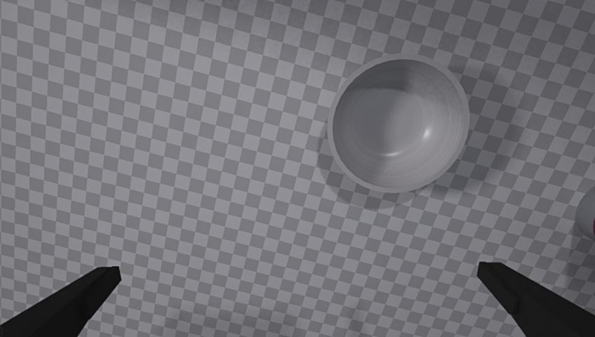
Which one is deeper in the image, the bowl located at [398, 123] or the surface at [398, 57]?
[a] the surface at [398, 57] [b] the bowl located at [398, 123]
Answer:
b
What is the distance between the camera and the surface at [64, 159]?
[a] 13.9 in [b] 21.3 in [c] 5.9 in [d] 9.1 in
Answer:
d
What's the distance from my viewpoint to the surface at [325, 49]?
[a] 4.5 in [b] 8.0 in
Answer:
b
Is the surface at [377, 253] further away from the camera than the surface at [347, 133]?
[a] No [b] Yes
Answer:
b
Could you estimate how far the surface at [43, 263] is from the camera?
[a] 4.6 in [b] 10.1 in
Answer:
b
